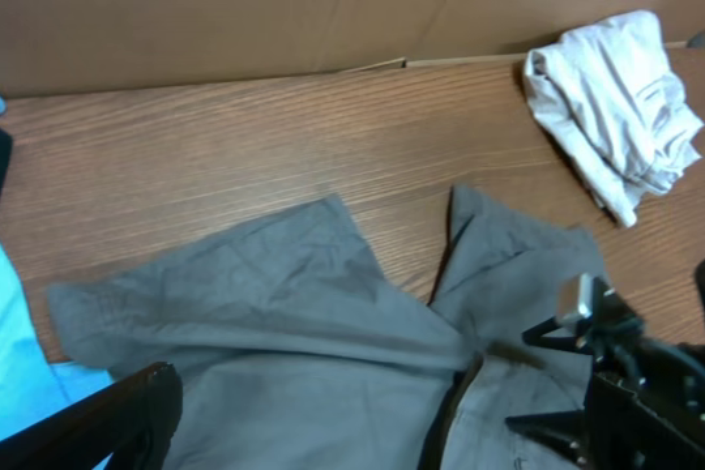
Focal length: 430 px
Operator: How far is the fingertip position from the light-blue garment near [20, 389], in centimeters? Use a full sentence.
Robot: From the fingertips, the distance to the light-blue garment near [20, 389] comes to 37.3 centimeters.
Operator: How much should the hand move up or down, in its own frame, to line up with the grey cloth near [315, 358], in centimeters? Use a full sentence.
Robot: The TCP, moving up or down in the gripper's own frame to center on the grey cloth near [315, 358], needs to go 22.1 centimeters down.
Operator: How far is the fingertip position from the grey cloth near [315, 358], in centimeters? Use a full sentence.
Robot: From the fingertips, the distance to the grey cloth near [315, 358] comes to 34.2 centimeters.
